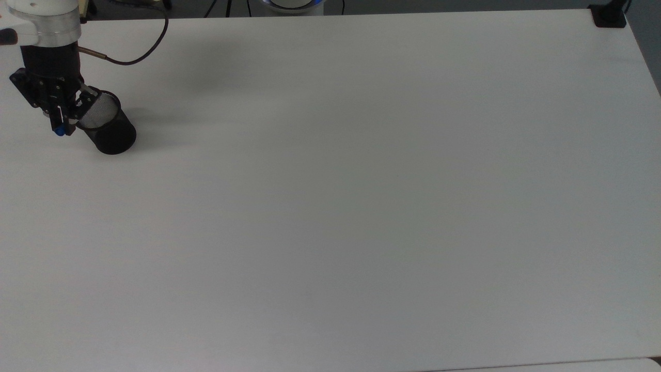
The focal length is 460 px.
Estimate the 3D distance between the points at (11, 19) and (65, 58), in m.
0.082
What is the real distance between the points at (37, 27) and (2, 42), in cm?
4.8
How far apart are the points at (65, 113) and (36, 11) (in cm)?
18.9
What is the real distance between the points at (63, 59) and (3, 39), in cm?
7.6
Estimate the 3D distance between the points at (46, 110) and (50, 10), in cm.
19.9
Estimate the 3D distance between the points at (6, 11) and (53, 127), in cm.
21.4
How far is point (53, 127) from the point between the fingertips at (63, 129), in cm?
1.7
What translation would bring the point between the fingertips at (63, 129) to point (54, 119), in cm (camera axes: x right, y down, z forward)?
-0.2, -1.4, -2.1
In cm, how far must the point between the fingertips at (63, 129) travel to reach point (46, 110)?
4.8
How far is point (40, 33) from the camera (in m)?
0.615
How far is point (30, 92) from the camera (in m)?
0.723
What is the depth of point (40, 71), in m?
0.660
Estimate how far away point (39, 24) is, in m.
0.607
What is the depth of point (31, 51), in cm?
64.0
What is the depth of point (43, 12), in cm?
60.3
